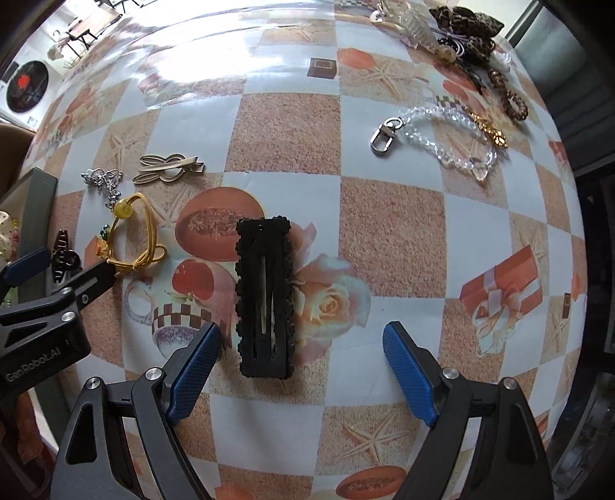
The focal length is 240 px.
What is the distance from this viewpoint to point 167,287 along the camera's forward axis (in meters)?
0.120

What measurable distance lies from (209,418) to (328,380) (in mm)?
77

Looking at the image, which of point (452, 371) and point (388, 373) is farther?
point (388, 373)

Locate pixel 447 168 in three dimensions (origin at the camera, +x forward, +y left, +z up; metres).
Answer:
(0.124, -0.096, 0.062)

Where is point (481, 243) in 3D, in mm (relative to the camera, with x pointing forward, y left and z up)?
(121, -116, 13)

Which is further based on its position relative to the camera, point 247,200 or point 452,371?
point 247,200

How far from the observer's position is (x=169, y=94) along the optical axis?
130 mm

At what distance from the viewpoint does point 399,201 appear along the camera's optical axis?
123mm

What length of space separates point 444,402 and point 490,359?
10.1 centimetres

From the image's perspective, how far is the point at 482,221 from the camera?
122mm

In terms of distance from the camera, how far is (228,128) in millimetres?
126

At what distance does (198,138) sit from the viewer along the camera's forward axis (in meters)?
0.126

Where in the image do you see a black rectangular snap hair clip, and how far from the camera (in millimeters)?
(265, 297), 114 millimeters

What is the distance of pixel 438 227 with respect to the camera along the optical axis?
12.1cm

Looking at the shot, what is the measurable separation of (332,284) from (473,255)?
0.306 ft

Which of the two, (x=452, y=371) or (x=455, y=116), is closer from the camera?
(x=452, y=371)

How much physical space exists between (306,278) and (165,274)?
8.0 centimetres

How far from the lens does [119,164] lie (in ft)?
0.414
